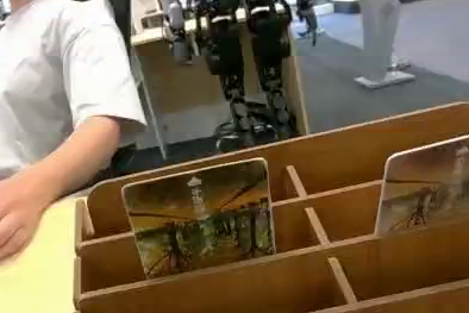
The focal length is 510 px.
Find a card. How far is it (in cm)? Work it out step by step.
Position in the image: (200, 212)
Edges: (133, 232), (270, 205)
Size in pixels = √((270 − 133)² + (232 − 205)²) = 140 px
Physical size ≈ 5.4 cm
Depth = focal length × physical size ÷ size in pixels = 510 × 5.4 ÷ 140 = 19.7 cm
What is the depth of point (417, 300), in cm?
17.4
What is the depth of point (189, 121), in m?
2.851
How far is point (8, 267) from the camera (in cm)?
46.9
